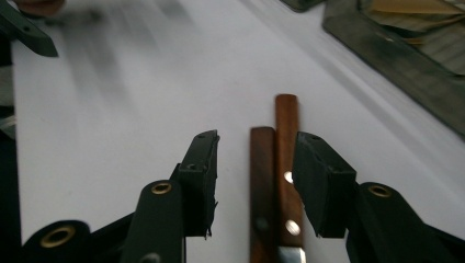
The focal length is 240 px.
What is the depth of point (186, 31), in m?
0.23
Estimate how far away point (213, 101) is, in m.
0.18
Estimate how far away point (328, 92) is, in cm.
17.5
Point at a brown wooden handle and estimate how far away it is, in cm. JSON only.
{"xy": [290, 203], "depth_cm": 12.9}
